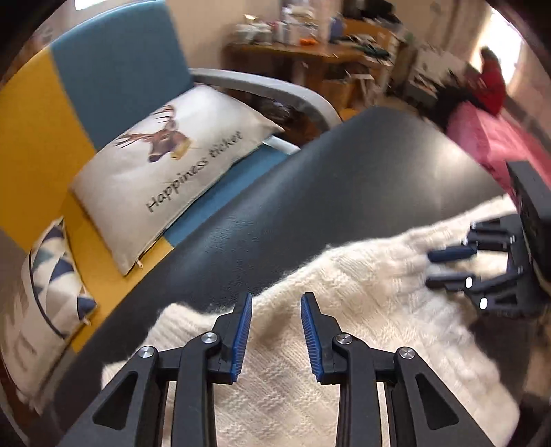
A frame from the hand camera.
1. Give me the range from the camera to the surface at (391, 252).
Approx. 17.0 centimetres
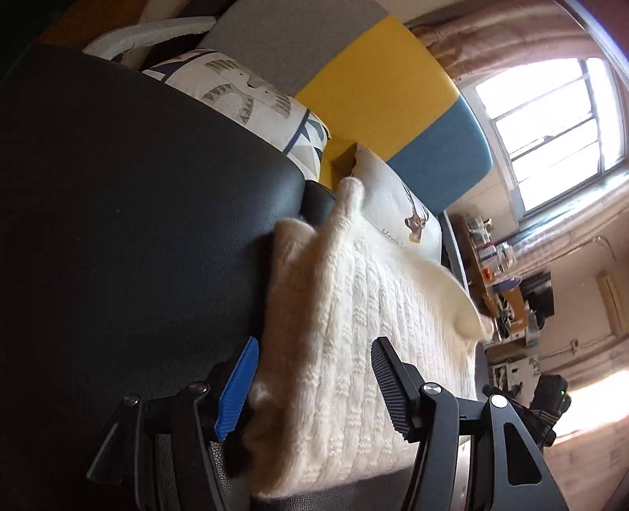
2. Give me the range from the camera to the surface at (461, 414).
Approx. 6.3 centimetres
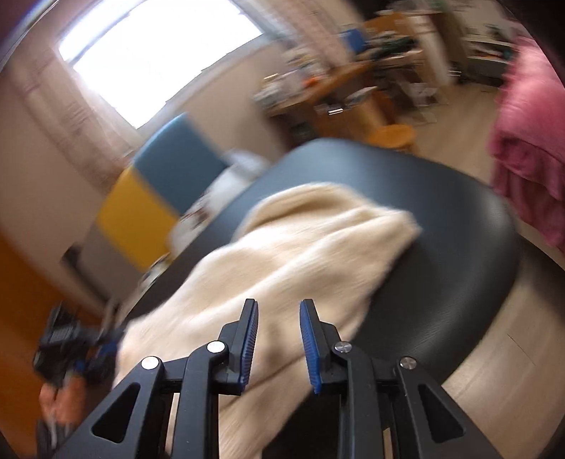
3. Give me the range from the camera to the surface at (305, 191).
Approx. 25.2 centimetres
